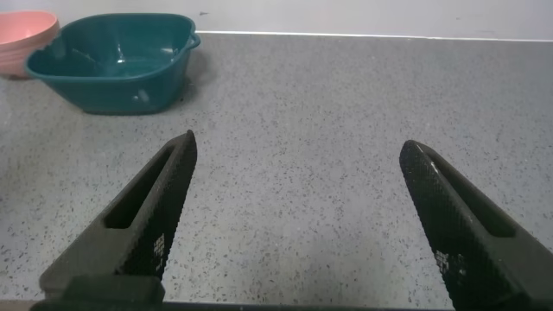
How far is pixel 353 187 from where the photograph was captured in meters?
0.323

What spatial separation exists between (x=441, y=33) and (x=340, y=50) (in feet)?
0.745

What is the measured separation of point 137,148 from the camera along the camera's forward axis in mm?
368

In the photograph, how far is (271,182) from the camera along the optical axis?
0.328 meters

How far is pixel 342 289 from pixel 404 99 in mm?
321

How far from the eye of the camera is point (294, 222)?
11.47 inches

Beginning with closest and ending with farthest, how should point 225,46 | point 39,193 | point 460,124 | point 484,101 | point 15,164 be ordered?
point 39,193 < point 15,164 < point 460,124 < point 484,101 < point 225,46

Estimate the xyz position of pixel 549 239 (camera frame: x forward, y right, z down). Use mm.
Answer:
(277, 274, 81)

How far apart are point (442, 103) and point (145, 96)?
44.2cm

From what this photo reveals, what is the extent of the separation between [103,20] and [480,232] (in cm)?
58.7

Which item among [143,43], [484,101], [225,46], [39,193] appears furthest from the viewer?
[225,46]

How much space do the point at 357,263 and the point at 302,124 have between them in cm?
20.5

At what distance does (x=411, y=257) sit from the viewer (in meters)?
0.265

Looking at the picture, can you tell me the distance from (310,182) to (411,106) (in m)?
0.225

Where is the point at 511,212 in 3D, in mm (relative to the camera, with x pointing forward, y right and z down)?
(299, 256, 59)

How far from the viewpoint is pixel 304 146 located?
370 mm

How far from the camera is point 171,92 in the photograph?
40.8 centimetres

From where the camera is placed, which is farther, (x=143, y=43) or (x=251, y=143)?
(x=143, y=43)

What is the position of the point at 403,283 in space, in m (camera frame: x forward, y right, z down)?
(0.248, 0.115, 0.112)

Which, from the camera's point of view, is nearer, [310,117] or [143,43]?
[310,117]

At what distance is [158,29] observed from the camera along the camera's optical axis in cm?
48.8

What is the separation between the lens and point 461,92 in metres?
0.457
